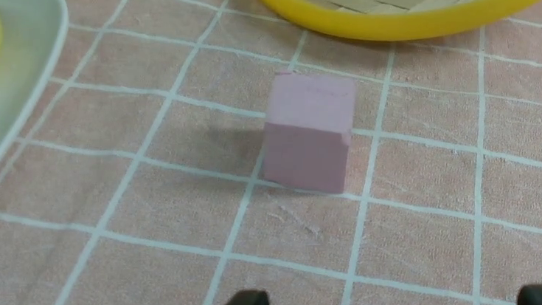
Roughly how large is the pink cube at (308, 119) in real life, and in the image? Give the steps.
Physical size ~ 4.7 cm
Endpoints: (301, 188), (314, 75)
Size in pixels = sqrt((314 - 301)**2 + (188 - 75)**2) = 114 px
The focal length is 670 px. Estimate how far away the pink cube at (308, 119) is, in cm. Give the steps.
Distance = focal length * physical size / size in pixels = 670 * 4.7 / 114 = 27.6 cm
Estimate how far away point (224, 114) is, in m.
0.31
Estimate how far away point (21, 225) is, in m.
0.26
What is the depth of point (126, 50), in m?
0.33
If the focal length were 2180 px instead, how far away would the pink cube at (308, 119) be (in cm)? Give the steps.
Distance = focal length * physical size / size in pixels = 2180 * 4.7 / 114 = 89.9 cm
